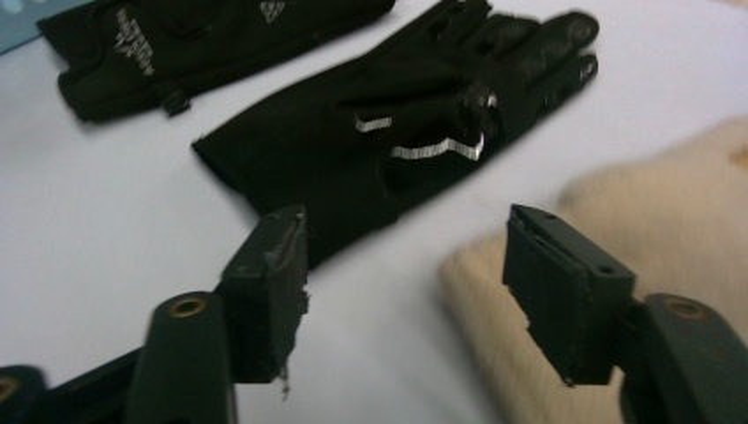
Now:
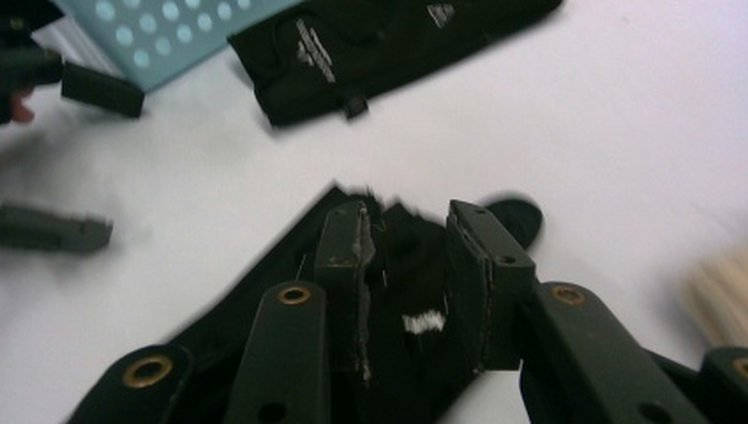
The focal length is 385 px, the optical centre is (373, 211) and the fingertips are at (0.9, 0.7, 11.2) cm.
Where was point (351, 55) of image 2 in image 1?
[173, 48]
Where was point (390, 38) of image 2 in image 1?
[217, 33]
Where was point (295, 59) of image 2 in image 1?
[111, 49]
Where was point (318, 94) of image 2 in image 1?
[133, 88]
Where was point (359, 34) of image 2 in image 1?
[183, 27]
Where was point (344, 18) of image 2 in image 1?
[170, 9]
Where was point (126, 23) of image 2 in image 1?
out of view
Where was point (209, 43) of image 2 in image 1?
[19, 26]
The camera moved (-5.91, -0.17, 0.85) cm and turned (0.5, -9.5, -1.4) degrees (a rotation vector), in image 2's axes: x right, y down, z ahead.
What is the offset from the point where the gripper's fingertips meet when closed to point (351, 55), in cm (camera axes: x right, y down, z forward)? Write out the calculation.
In image 1: (173, 48)
Lens distortion: small
With the camera's turn undone = (173, 48) rotated by (-0.5, 9.5, 1.4) degrees = (252, 59)
Shift in x = 252 - 351 = -99 px
Pixels from centre = 252 - 373 = -121 px
Depth = (focal length * move right - pixels from centre * move ahead) / shift = (385 * (-5.91) - (-121) * 0.85) / (-99) = (-2275.35 - (-102.85)) / (-99) = -2172.5 / (-99) = 21.9 cm
Right of the camera = (x - centre x) * depth / focal length = (351 - 373) * 21.9 / 385 = -1.3 cm
Down from the camera = (y - centre y) * depth / focal length = (55 - 211) * 21.9 / 385 = -8.9 cm
From the fingertips = (right, down, depth) - fingertips = (-1.3, -8.9, 21.9) - (0.9, 0.7, 11.2) = (-2.2, -9.6, 10.7) cm
Between the fingers? no
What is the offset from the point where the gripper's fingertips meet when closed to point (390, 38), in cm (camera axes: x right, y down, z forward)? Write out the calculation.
In image 1: (217, 33)
Lens distortion: small
With the camera's turn undone = (217, 33) rotated by (-0.5, 9.5, 1.4) degrees = (292, 43)
Shift in x = 292 - 390 = -98 px
Pixels from centre = 292 - 373 = -81 px
Depth = (focal length * move right - pixels from centre * move ahead) / shift = (385 * (-5.91) - (-81) * 0.85) / (-98) = (-2275.35 - (-68.85)) / (-98) = -2206.5 / (-98) = 22.5 cm
Right of the camera = (x - centre x) * depth / focal length = (390 - 373) * 22.5 / 385 = 1.0 cm
Down from the camera = (y - centre y) * depth / focal length = (38 - 211) * 22.5 / 385 = -10.1 cm
From the fingertips = (right, down, depth) - fingertips = (1.0, -10.1, 22.5) - (0.9, 0.7, 11.2) = (0.1, -10.8, 11.3) cm
Between the fingers? no
